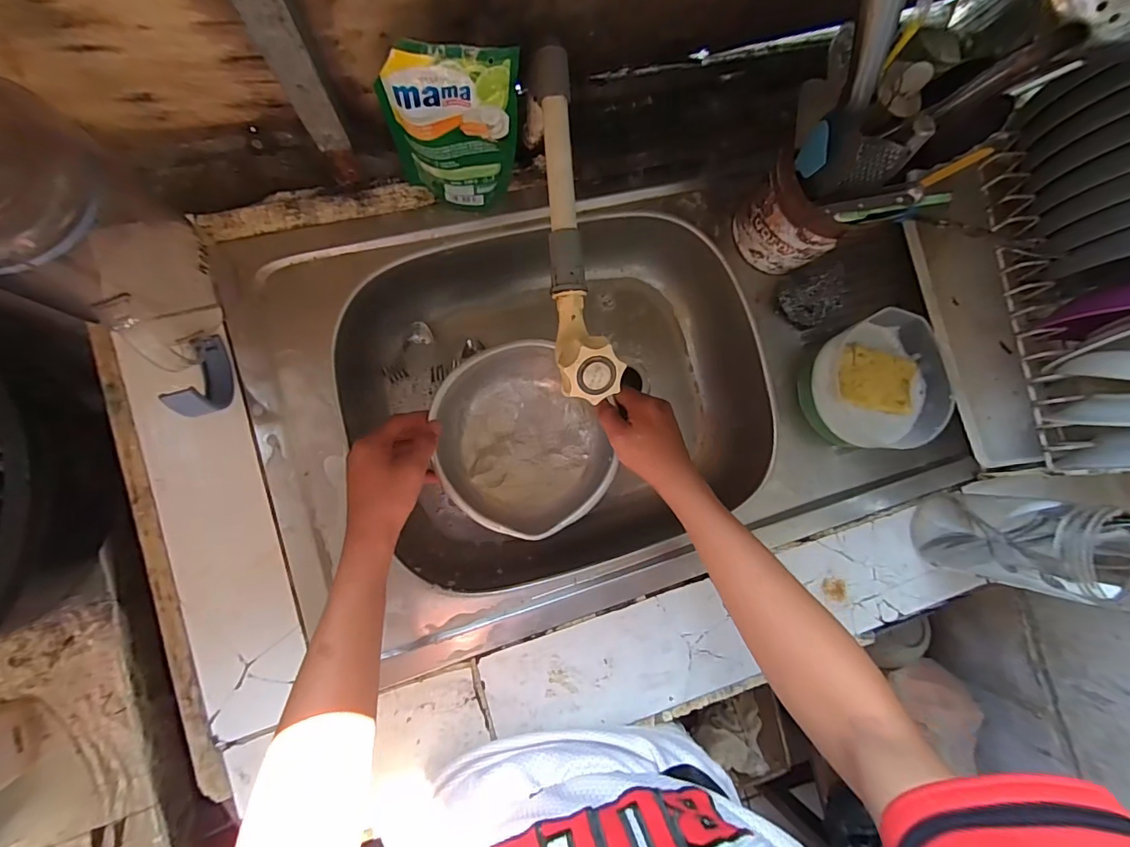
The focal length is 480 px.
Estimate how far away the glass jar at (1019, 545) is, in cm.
48.3
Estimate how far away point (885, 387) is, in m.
0.52
